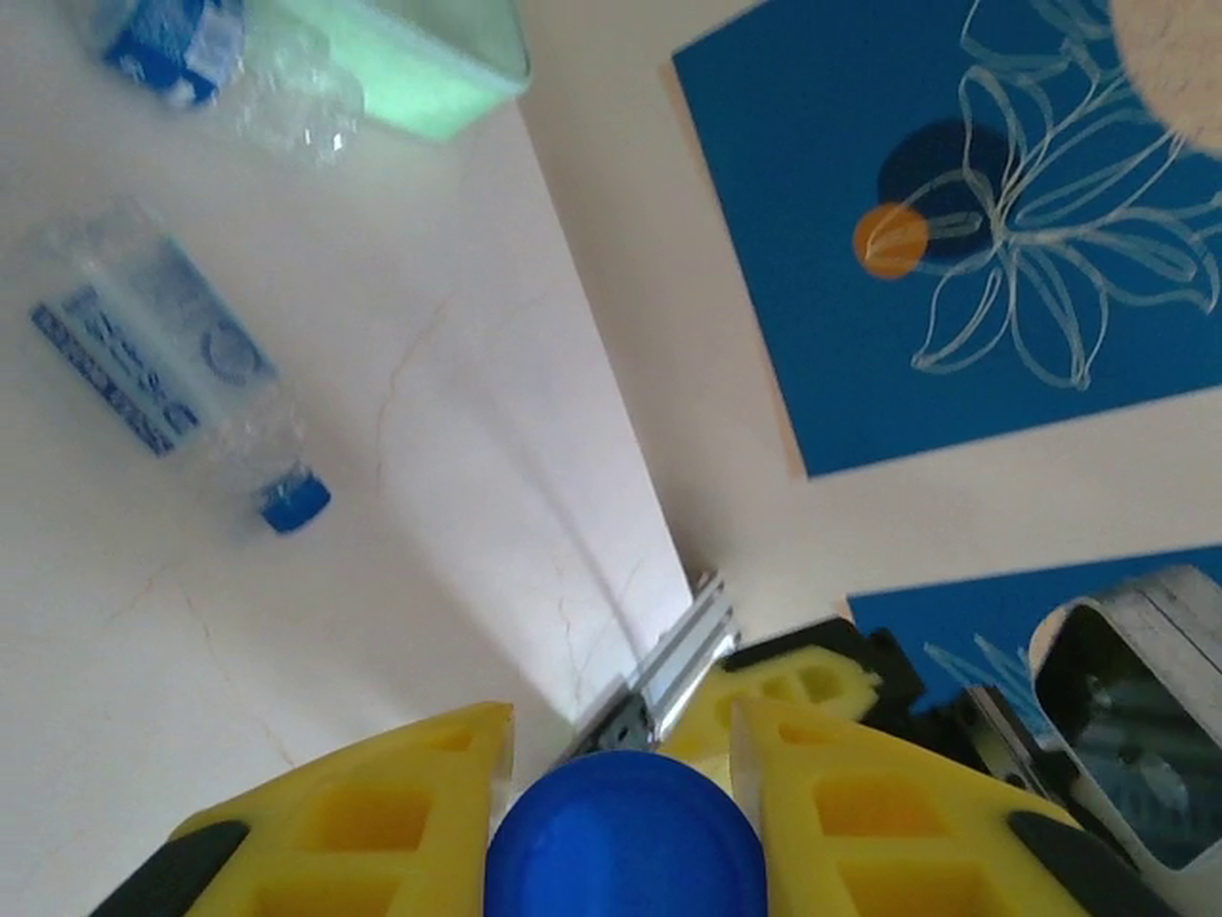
Query: If the image is read out row by row starting from the top, is the blue cap near (298, 495) reached before the Pocari Sweat bottle near (125, 306)?
(a) yes
(b) no
Result: (b)
Query: Poking the Pocari Sweat bottle near (125, 306) so it moves toward the image's vertical centre line: left or right side?
(a) left
(b) right
Result: (a)
